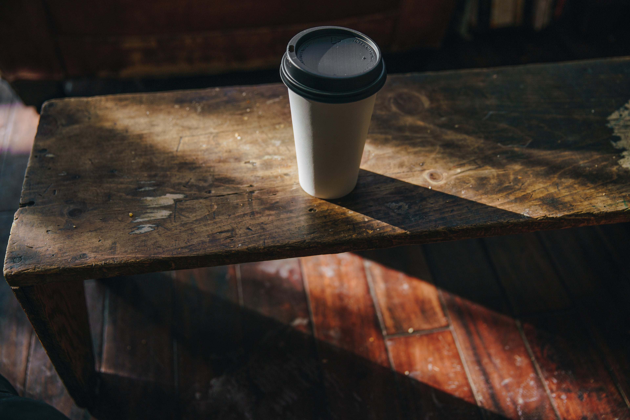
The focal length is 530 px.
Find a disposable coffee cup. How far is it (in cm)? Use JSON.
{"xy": [331, 104], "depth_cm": 46.2}
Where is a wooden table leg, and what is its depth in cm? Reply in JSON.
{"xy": [64, 333], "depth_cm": 62.1}
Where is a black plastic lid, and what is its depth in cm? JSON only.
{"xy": [332, 65], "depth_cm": 46.4}
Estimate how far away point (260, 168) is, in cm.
61.6
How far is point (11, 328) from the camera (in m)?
0.787
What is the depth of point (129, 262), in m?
0.533
